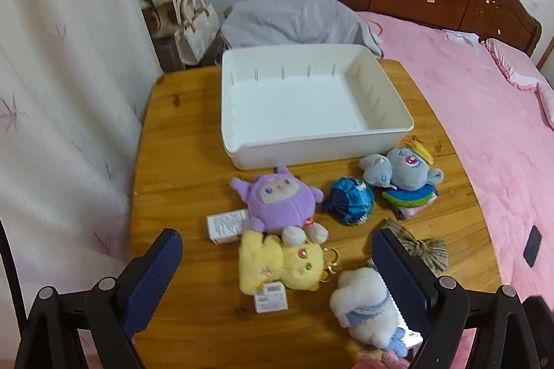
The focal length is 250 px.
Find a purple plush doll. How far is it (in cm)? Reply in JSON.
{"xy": [281, 205], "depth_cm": 29.6}
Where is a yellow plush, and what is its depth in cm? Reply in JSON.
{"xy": [266, 259], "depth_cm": 27.5}
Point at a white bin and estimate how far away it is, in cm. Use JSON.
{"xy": [297, 103], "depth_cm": 42.2}
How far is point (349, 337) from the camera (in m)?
0.251
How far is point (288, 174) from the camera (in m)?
0.342
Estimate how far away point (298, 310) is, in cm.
26.9
